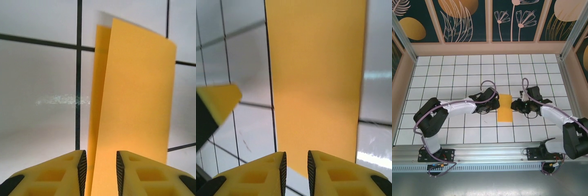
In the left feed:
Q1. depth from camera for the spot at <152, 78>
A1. 16.5 centimeters

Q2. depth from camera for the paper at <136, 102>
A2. 15.8 centimeters

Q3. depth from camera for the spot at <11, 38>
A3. 10.7 centimeters

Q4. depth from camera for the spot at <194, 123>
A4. 20.2 centimeters

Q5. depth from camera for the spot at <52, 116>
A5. 12.2 centimeters

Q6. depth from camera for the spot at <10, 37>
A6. 10.7 centimeters

